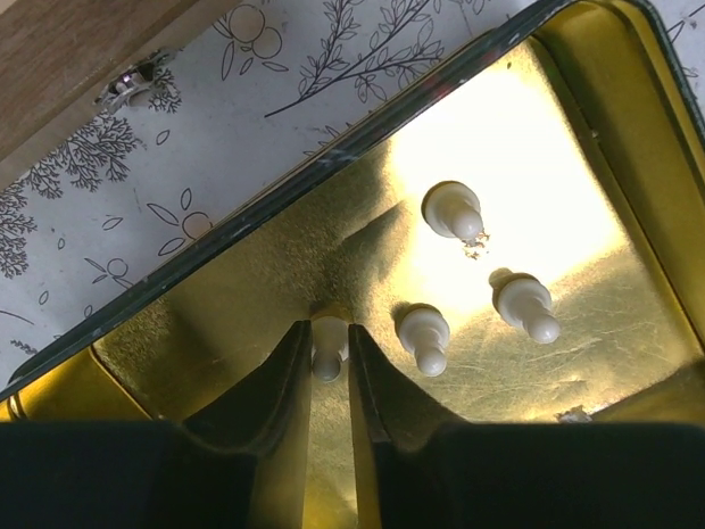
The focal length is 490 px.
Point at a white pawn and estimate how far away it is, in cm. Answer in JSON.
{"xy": [422, 331], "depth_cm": 15.1}
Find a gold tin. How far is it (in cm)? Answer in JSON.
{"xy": [552, 118], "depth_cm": 13.7}
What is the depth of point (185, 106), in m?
0.143
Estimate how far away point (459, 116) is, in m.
0.137
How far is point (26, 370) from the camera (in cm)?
11.9
